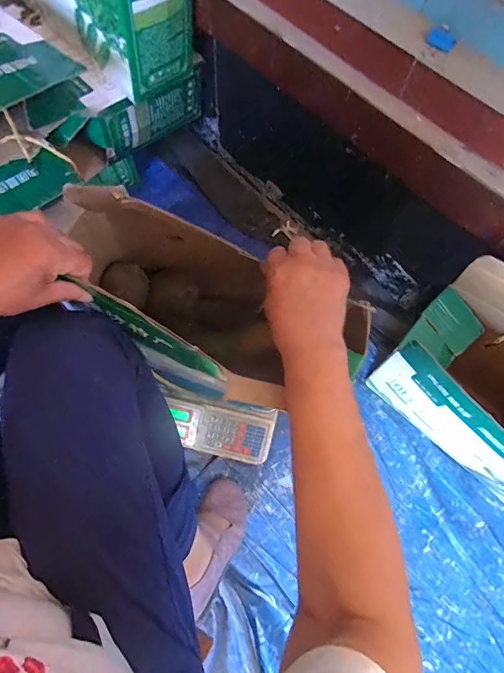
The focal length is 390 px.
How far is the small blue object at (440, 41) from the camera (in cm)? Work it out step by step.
Endpoints: (429, 31), (454, 45)
Actual size: about 3.5 cm
Apparent size = sqrt((454 - 429)^2 + (45 - 31)^2) = 29 px
Distance = focal length * actual size / apparent size = 390 * 3.5 / 29 = 47.1 cm
